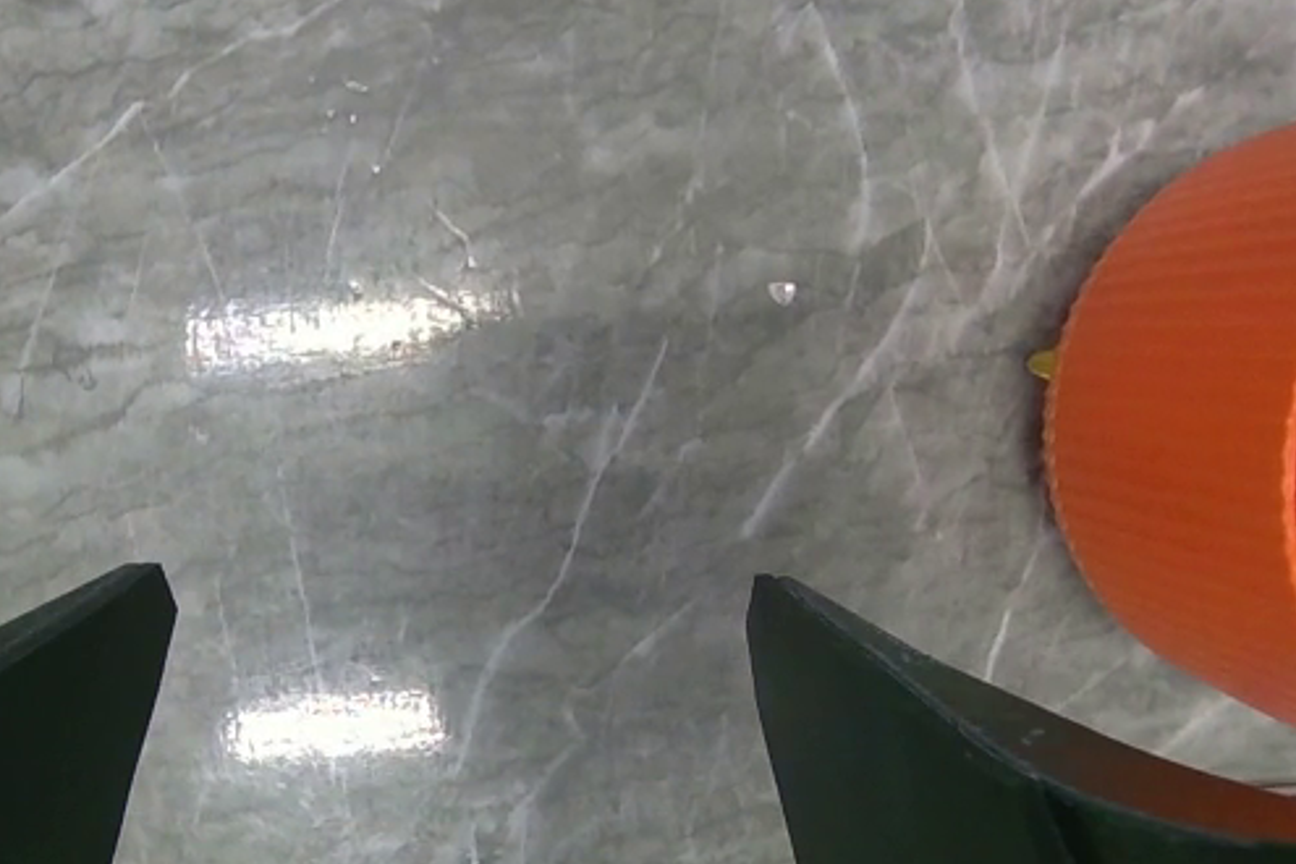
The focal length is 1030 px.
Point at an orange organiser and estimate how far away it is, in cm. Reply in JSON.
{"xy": [1195, 373], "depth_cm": 20.2}
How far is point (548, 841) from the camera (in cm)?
29.0
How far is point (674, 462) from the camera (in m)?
0.28
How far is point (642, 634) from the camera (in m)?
0.28
